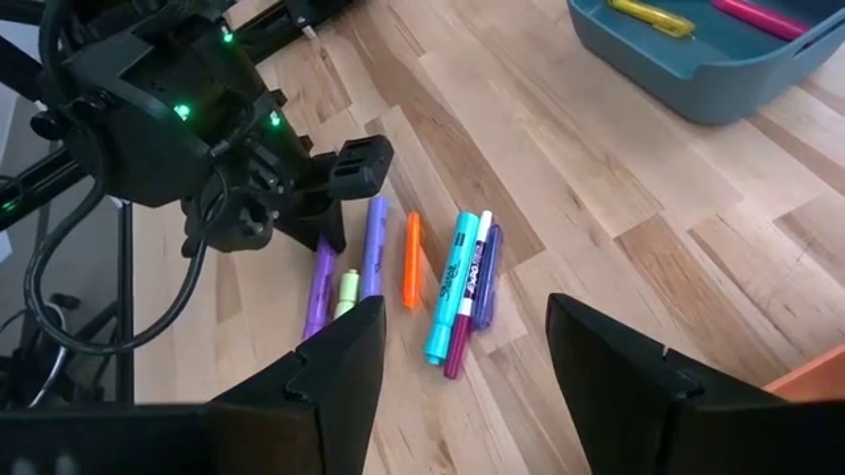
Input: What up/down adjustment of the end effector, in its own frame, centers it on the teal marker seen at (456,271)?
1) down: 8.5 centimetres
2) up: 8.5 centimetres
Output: 1) down: 8.5 centimetres
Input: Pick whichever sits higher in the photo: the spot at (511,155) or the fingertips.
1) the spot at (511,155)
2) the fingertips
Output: 1) the spot at (511,155)
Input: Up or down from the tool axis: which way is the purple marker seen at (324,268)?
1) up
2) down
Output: 2) down
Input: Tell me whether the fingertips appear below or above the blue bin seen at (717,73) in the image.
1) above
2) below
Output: 2) below
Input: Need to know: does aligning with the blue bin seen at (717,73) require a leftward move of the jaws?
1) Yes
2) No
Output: 2) No
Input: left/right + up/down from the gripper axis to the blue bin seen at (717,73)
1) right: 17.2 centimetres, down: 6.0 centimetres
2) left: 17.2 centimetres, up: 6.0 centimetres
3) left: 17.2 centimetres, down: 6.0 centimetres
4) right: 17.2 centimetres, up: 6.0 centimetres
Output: 4) right: 17.2 centimetres, up: 6.0 centimetres
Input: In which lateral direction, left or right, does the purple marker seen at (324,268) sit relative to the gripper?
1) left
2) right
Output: 1) left
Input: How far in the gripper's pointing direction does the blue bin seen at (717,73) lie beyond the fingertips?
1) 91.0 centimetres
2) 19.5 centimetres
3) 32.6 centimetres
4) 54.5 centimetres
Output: 2) 19.5 centimetres
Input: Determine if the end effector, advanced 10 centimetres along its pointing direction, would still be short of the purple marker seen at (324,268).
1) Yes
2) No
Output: 1) Yes
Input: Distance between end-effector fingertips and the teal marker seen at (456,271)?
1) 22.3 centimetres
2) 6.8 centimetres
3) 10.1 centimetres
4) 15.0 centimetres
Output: 1) 22.3 centimetres
